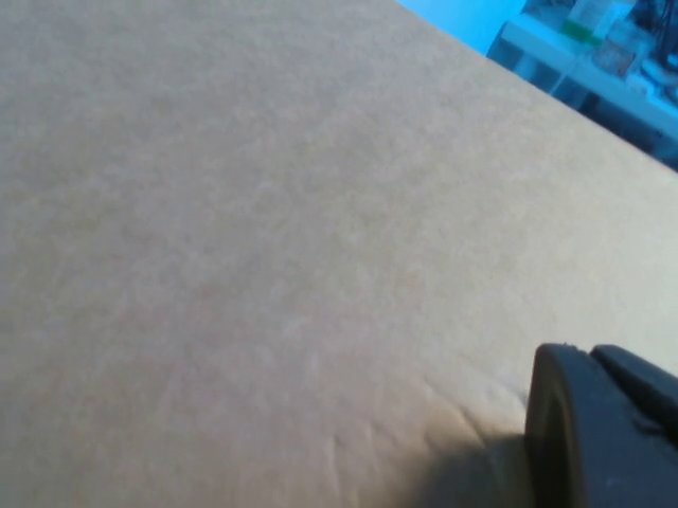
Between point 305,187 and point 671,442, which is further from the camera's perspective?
point 305,187

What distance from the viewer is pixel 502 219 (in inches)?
6.57

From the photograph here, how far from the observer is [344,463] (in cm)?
10.7

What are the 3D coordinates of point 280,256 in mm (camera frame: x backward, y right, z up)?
(-134, -11, 1)

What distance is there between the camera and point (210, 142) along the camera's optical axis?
15.3cm

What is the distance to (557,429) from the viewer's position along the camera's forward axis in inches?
3.88

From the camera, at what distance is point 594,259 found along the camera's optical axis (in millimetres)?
167

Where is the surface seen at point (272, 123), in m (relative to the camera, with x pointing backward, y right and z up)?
(-0.166, -0.015, 0.036)

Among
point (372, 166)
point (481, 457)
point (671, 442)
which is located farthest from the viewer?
point (372, 166)

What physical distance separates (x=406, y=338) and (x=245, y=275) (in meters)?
0.035

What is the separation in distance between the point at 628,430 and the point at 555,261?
0.080 meters

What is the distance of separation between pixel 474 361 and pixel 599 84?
907mm

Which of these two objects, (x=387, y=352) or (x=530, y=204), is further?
(x=530, y=204)

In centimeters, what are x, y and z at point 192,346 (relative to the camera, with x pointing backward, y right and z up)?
(-11.3, -2.5, -1.5)

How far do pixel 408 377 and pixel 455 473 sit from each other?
20 millimetres

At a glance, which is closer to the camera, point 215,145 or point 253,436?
point 253,436

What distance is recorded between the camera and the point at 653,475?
75 mm

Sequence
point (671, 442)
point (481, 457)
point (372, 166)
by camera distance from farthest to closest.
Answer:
point (372, 166) > point (481, 457) > point (671, 442)

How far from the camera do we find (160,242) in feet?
0.416

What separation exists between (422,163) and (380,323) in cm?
6.1

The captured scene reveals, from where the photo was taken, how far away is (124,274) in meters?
0.119

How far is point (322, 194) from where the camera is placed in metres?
0.152

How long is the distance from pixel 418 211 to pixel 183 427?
3.23 inches
